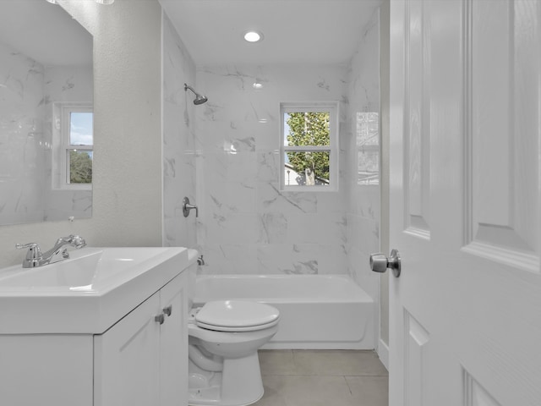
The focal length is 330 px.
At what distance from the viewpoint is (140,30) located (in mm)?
2033

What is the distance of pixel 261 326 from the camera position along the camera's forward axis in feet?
6.18

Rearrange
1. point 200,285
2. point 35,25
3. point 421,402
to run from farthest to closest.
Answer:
point 200,285 > point 35,25 > point 421,402

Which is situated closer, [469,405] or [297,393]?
[469,405]

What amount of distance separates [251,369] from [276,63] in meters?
2.75

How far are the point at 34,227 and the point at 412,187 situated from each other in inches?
49.0

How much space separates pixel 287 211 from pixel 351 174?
720 millimetres

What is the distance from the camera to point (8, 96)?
1068 mm

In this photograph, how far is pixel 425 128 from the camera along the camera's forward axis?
0.63 meters

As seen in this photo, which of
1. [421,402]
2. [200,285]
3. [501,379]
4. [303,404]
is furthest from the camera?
[200,285]

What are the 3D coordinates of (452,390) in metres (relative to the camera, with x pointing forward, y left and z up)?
(0.51, -0.28, -0.29)

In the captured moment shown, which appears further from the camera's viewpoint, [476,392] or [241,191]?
[241,191]

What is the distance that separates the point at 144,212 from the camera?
6.79ft

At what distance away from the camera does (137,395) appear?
0.91 metres

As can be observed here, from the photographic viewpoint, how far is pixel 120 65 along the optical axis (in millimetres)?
1779

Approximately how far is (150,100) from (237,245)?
5.58 feet

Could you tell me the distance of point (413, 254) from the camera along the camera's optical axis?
0.69 metres

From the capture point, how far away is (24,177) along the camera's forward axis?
1154mm

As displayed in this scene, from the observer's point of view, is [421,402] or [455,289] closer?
[455,289]

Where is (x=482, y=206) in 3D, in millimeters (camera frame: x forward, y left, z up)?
(443, -282, -5)

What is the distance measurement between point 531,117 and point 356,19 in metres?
2.63

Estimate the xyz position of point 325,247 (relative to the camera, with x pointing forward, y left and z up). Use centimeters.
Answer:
(335, -55, -45)

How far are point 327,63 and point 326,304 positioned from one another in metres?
2.30
